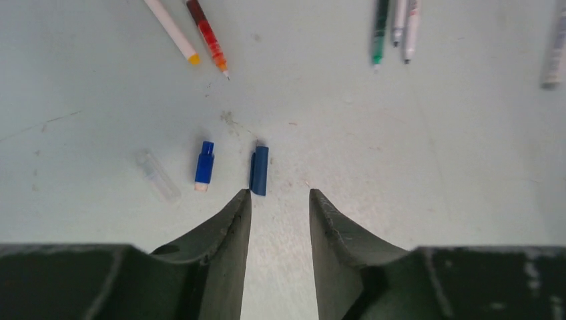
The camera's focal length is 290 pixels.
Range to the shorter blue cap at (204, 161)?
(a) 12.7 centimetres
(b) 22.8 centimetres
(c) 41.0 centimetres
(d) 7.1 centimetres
b
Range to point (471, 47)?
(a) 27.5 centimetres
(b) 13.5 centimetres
a
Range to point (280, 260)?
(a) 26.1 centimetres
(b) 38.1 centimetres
a
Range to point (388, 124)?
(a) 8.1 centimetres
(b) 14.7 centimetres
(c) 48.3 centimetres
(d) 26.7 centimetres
d
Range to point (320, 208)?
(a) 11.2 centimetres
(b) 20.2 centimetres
a
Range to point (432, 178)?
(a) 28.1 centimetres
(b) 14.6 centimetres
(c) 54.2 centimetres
a
